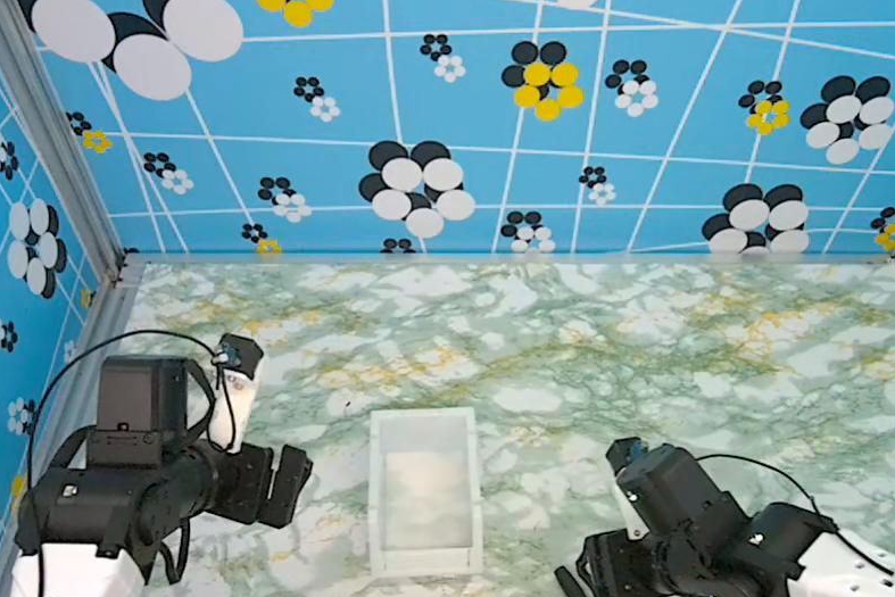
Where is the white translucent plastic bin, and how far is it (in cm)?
(427, 496), 98.2 cm
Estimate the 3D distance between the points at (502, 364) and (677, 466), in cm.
46.6
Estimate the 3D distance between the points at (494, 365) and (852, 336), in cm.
48.8
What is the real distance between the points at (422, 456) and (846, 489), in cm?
50.4
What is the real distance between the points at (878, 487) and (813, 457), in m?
0.077
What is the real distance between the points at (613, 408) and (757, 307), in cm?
27.9
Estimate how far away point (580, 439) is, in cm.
103.5
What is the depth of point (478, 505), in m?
0.896
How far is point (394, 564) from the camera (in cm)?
88.9
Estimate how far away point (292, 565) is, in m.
0.932
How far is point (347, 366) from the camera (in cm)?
110.9
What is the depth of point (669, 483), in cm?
65.3
